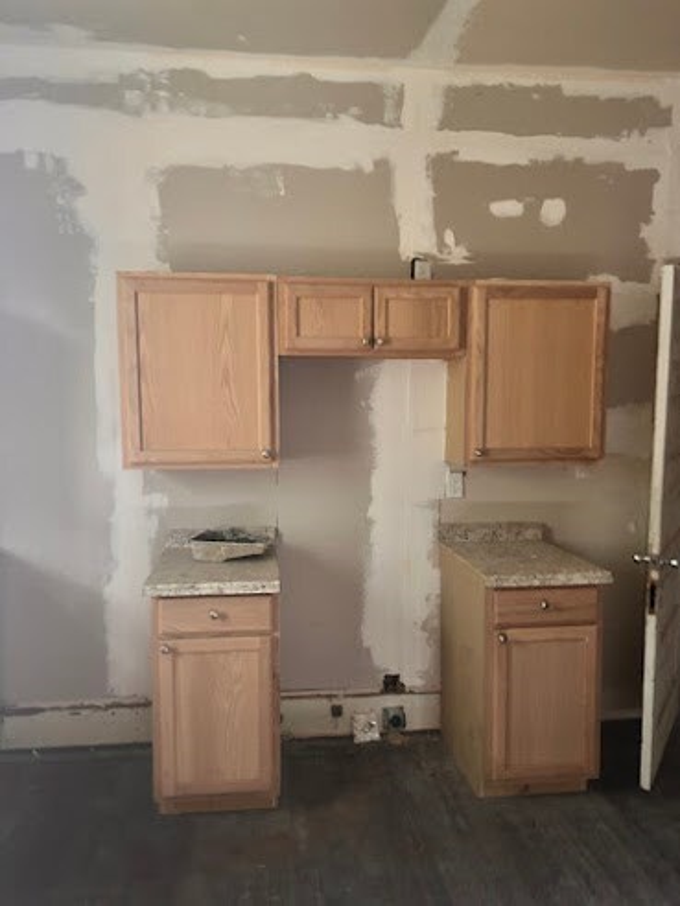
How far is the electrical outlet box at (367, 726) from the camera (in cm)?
317.0
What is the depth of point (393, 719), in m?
3.188
